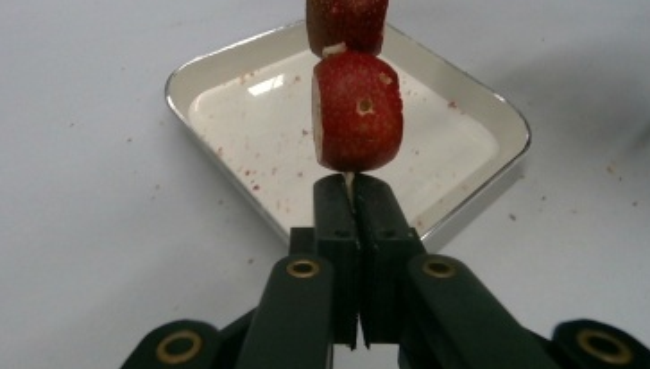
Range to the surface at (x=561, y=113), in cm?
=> 24.9cm
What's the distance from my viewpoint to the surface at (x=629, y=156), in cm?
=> 23.1cm
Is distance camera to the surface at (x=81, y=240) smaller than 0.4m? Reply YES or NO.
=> YES
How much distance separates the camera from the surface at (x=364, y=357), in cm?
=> 14.2cm
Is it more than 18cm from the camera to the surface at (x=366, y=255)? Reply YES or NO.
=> NO
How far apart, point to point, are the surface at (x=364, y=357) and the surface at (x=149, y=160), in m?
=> 0.132m
